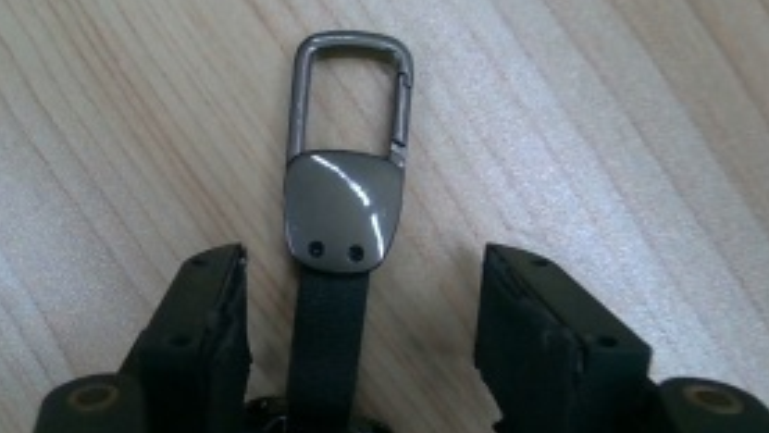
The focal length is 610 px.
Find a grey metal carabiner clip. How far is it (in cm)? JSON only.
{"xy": [345, 184], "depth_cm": 10.3}
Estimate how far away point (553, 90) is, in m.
0.109
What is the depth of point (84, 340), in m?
0.116
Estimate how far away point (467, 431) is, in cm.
11.3
